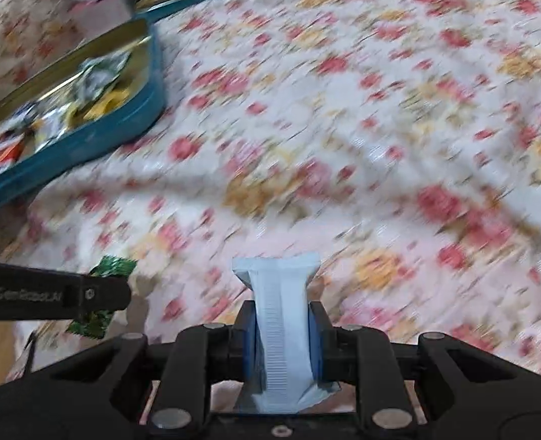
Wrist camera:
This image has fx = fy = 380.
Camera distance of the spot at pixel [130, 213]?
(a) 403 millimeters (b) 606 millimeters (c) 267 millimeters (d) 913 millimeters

(c) 267 millimeters

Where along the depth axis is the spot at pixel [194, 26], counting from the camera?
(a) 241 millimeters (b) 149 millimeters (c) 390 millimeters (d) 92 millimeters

(c) 390 millimeters

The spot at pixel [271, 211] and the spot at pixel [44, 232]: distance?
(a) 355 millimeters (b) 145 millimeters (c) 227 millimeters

(c) 227 millimeters

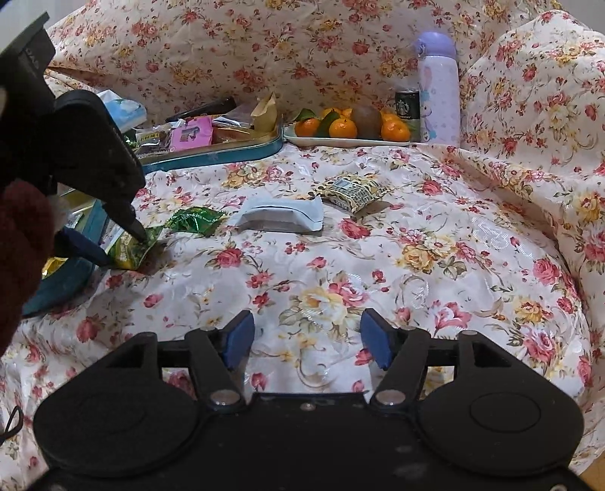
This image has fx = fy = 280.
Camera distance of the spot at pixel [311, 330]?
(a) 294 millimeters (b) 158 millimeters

(b) 158 millimeters

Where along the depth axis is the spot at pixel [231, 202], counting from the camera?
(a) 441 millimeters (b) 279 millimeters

(b) 279 millimeters

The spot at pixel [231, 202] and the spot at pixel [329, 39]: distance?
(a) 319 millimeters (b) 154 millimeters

(a) 319 millimeters

